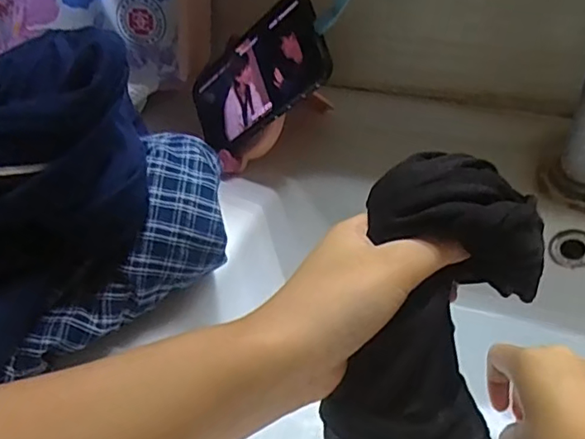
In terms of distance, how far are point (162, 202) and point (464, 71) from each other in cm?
34.2

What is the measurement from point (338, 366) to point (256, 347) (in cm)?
4.2

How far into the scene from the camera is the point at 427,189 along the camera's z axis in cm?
26.5

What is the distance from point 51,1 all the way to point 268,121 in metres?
0.202

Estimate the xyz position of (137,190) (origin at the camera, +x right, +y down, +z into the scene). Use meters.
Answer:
(-0.091, -0.017, 0.323)

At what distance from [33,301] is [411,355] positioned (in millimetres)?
205

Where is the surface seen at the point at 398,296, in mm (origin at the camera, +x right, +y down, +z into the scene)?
(49, 35, 257)

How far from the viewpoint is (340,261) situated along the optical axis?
0.259 meters

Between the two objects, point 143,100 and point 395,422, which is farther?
point 143,100

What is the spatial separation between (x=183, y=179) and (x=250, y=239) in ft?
0.385

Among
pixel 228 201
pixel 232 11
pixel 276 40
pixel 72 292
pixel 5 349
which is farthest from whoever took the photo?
pixel 232 11

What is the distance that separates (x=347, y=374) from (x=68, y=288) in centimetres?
17.0

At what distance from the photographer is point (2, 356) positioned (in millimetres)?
293

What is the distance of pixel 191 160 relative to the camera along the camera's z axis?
354mm

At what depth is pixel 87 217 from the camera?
30.9 centimetres

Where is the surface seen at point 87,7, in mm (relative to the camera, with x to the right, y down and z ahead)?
(-168, -174, 448)

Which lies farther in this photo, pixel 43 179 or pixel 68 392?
pixel 43 179

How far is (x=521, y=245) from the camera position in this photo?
259 mm

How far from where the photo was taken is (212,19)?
0.540 metres

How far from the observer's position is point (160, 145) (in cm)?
35.9

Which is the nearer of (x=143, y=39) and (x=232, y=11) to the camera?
(x=143, y=39)

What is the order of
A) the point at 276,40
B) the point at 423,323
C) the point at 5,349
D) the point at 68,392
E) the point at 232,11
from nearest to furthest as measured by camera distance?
1. the point at 68,392
2. the point at 423,323
3. the point at 5,349
4. the point at 276,40
5. the point at 232,11

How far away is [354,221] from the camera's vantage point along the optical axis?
0.972 feet
